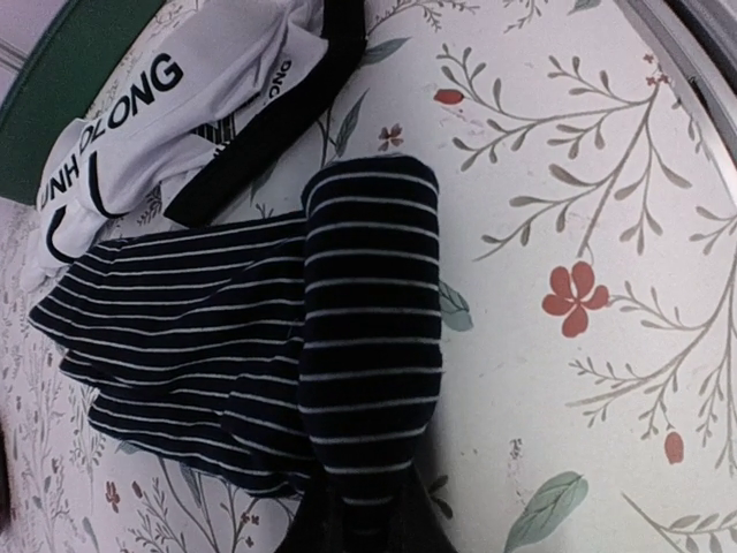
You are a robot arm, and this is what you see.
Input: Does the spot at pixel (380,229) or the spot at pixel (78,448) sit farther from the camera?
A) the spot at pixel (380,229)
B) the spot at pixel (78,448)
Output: B
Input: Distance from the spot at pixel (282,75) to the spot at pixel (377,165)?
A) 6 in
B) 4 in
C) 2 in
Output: B
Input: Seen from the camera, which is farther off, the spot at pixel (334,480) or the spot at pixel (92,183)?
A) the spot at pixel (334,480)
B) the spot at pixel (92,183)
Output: B
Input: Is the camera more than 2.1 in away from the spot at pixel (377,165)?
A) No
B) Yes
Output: B
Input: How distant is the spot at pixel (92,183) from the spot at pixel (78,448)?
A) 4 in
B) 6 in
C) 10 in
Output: B
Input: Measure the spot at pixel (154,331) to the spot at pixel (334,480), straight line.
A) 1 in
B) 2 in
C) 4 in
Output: C
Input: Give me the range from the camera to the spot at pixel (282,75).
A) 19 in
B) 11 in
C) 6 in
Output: C
